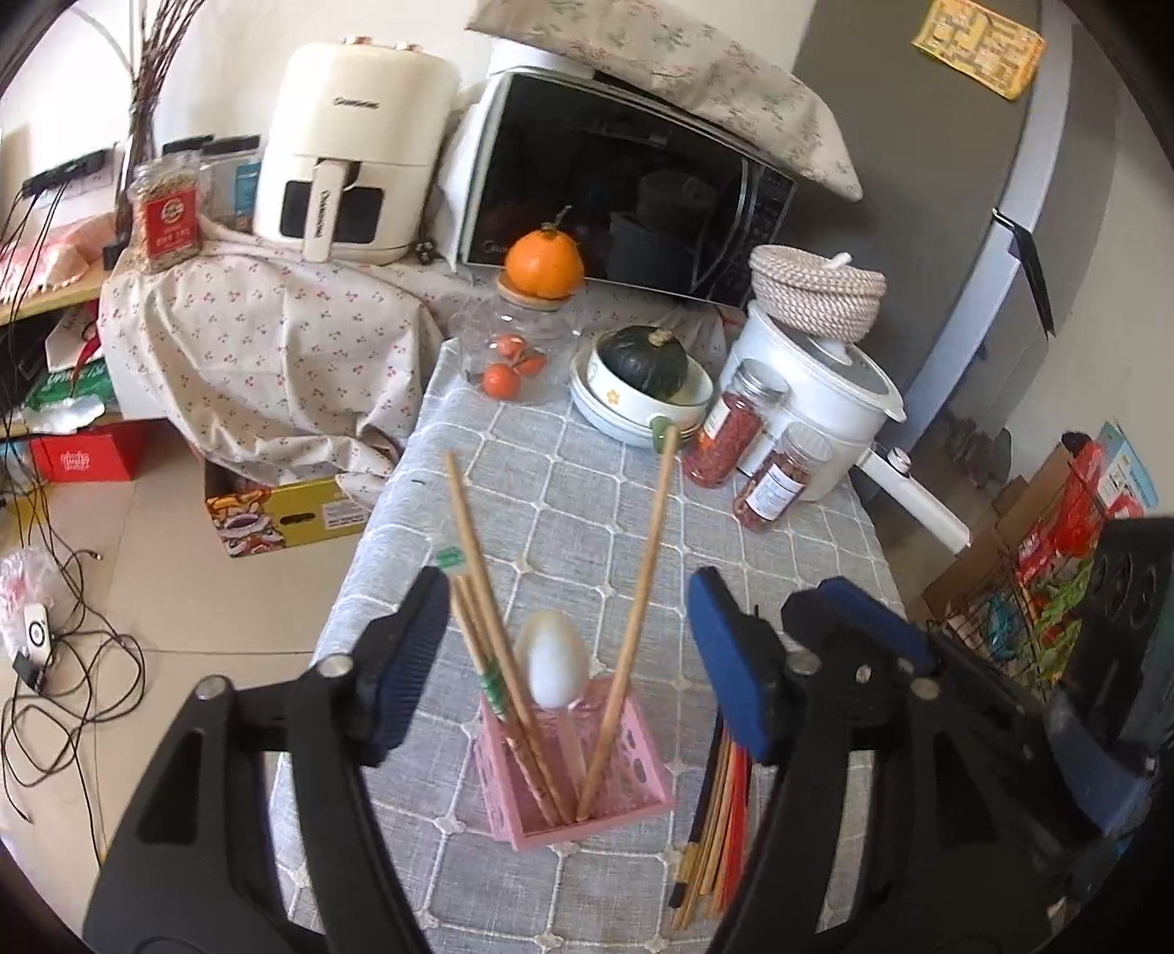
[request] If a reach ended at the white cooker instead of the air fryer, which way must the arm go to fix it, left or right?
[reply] Left.
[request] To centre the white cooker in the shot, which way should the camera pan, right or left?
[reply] Right.
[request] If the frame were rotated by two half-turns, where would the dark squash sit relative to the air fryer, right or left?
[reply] Right.
